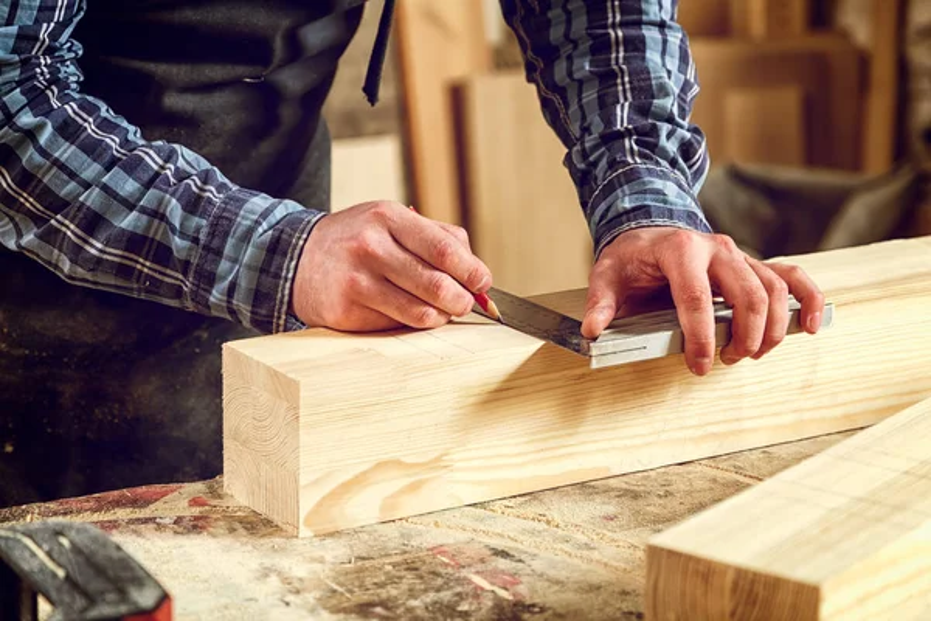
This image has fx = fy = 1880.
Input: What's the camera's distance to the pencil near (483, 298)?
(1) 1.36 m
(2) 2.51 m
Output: (1) 1.36 m
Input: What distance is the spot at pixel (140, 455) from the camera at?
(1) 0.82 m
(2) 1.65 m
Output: (2) 1.65 m
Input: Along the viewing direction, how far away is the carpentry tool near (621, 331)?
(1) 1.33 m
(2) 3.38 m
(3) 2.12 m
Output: (1) 1.33 m
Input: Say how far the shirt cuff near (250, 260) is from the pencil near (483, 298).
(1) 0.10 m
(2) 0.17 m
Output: (2) 0.17 m
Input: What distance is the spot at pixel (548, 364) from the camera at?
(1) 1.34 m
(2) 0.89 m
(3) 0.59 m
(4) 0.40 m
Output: (1) 1.34 m
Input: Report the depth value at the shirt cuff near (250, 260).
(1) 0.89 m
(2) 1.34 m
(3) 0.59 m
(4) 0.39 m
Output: (2) 1.34 m
